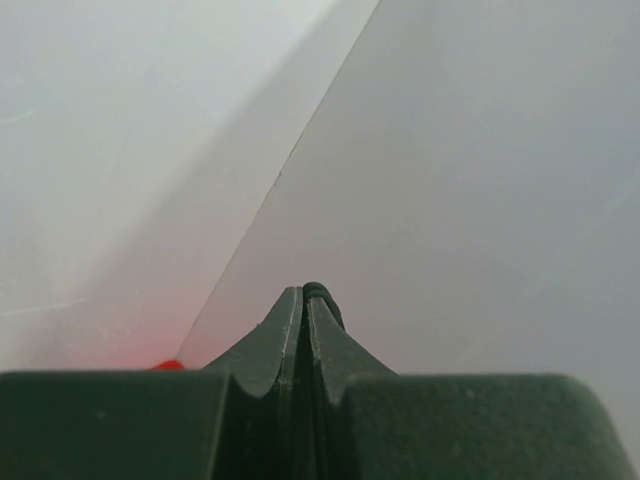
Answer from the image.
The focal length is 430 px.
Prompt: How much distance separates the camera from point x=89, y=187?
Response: 39.3 cm.

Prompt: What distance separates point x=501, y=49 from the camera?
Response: 49.1 cm.

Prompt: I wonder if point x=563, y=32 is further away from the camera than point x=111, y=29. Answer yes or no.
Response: Yes.

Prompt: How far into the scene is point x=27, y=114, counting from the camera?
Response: 30.5 cm.

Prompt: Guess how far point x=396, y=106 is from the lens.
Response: 55.4 cm.

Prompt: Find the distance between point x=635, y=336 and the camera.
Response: 49.0 cm.

